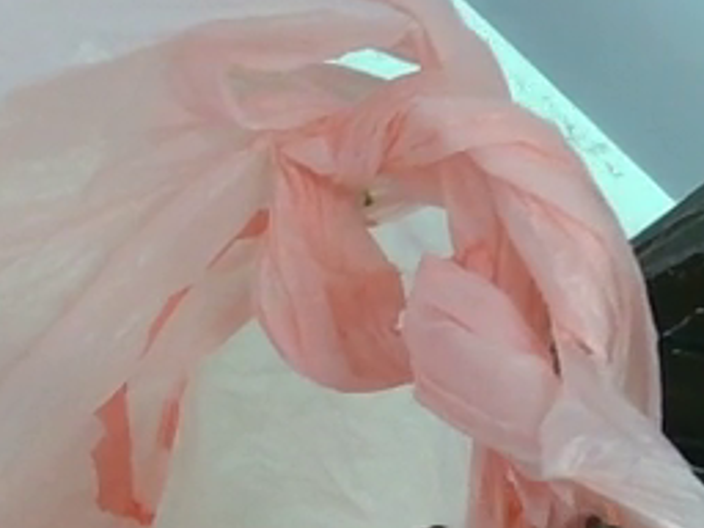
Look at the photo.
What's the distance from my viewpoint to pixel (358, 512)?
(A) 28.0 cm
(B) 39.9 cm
(B) 39.9 cm
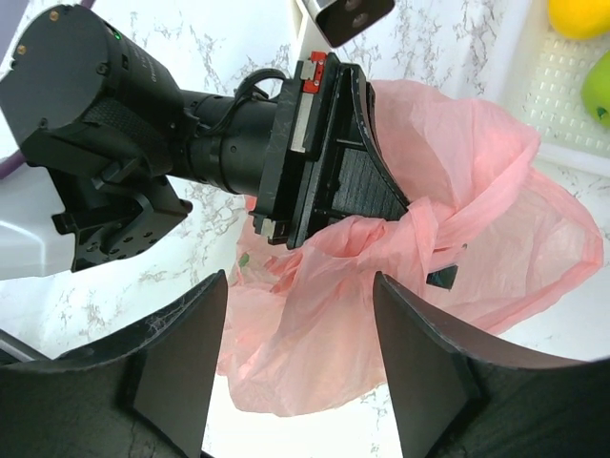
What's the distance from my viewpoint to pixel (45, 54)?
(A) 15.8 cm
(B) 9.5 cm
(A) 15.8 cm
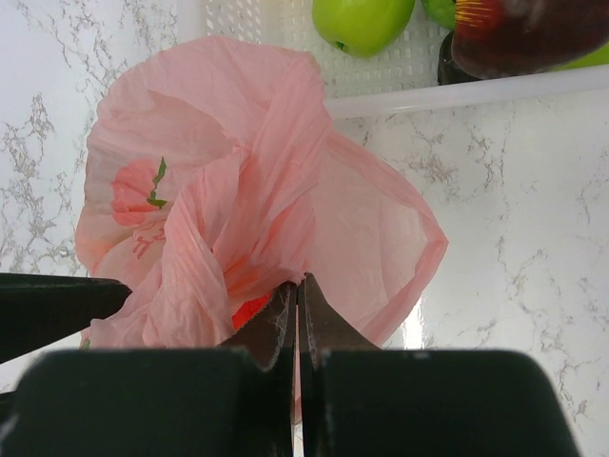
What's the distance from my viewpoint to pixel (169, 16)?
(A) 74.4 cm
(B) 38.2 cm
(B) 38.2 cm
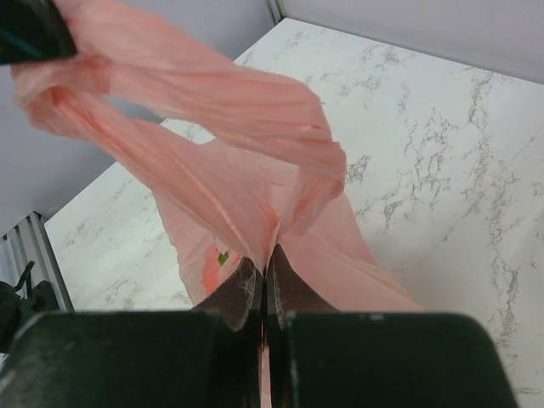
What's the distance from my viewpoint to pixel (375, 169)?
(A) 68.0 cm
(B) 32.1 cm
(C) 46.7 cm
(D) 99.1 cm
(C) 46.7 cm
